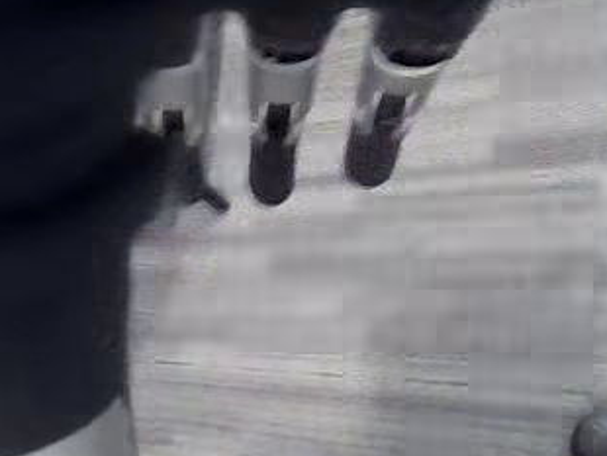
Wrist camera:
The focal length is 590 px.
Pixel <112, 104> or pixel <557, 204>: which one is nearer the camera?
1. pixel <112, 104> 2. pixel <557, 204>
1.
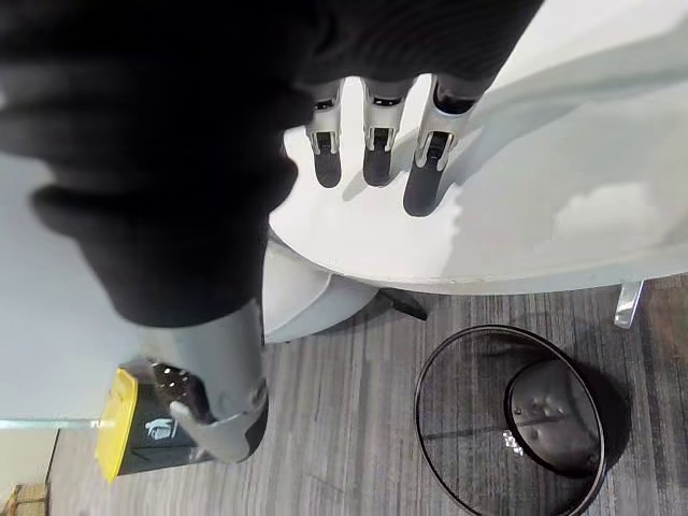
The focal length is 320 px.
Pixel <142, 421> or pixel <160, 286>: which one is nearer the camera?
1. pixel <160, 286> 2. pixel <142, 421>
1.
